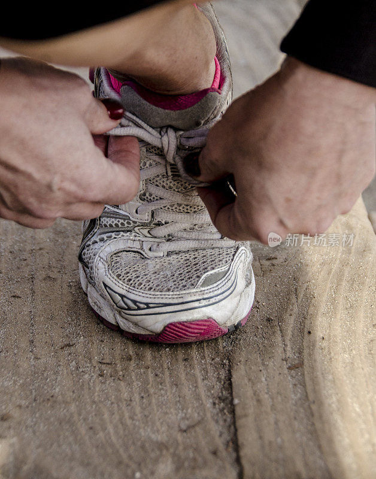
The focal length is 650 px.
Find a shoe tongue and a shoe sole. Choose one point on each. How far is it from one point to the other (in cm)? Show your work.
Shoe tongue: pixel (169, 103), depth ≈ 39.1 cm
Shoe sole: pixel (170, 328), depth ≈ 39.1 cm
Difference in the image plane ≈ 13.4 cm
Depth difference = 39.1 - 39.1 = 0.0 cm
Distance = sqrt(difference in the image plane^2 + depth difference^2) = sqrt(13.4^2 + 0.0^2) = 13.4 cm
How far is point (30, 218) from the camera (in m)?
0.366
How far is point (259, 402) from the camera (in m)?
0.372
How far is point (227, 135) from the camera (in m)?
0.347
